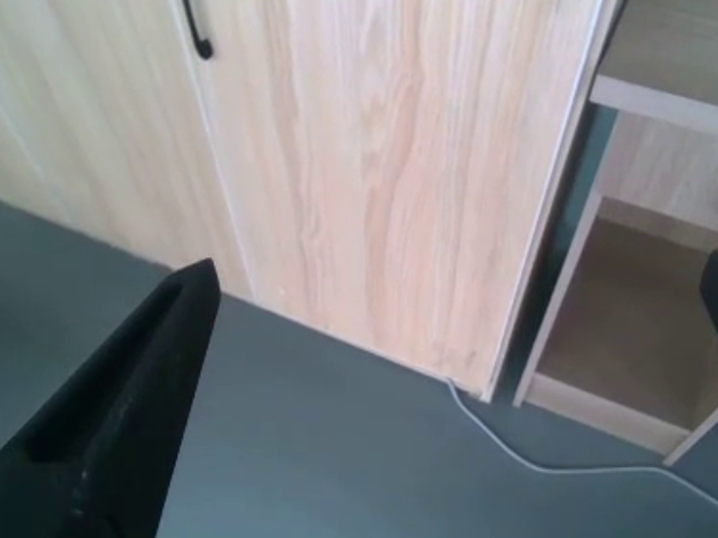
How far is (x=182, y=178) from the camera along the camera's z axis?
943 millimetres

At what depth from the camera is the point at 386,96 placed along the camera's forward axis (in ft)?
2.184

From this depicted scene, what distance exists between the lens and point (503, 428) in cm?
107.2

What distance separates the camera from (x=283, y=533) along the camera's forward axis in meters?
0.978

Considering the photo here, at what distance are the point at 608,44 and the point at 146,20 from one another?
51.0 cm

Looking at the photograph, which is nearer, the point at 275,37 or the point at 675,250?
the point at 275,37

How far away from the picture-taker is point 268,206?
2.942ft

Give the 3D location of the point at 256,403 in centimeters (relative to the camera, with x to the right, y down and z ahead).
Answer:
(-18.1, 24.2, 111.8)

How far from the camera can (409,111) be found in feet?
2.188

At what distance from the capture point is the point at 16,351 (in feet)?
3.994

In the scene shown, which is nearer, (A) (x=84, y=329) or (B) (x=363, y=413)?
(B) (x=363, y=413)

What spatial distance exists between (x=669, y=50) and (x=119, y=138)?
2.413ft

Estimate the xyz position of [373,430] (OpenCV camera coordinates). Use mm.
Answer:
(26, 282, 1079)

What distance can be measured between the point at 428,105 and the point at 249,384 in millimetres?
678

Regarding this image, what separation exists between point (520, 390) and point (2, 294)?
3.394 ft

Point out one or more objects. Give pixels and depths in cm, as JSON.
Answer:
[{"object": "floor", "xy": [361, 485], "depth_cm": 101.9}]

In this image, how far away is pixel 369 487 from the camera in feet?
3.336

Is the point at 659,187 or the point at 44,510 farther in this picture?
the point at 659,187
